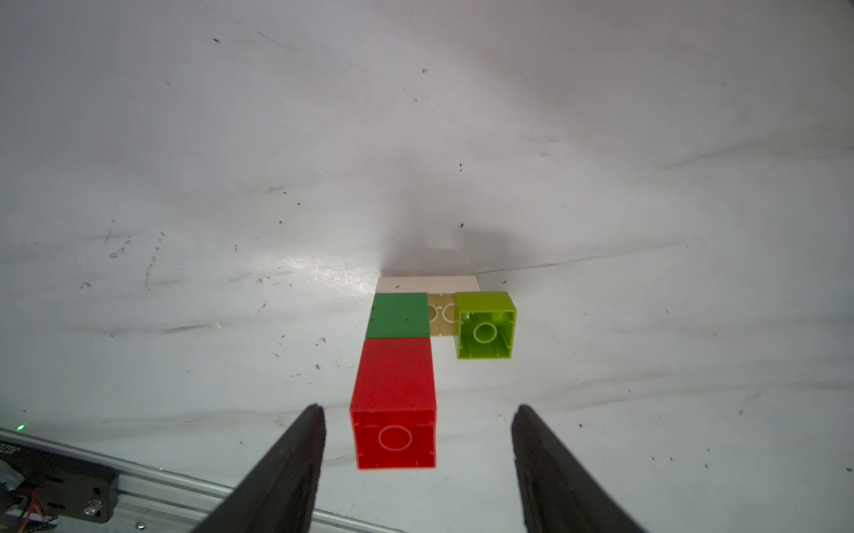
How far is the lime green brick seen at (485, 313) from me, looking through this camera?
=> about 0.168 m
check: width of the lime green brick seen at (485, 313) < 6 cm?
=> yes
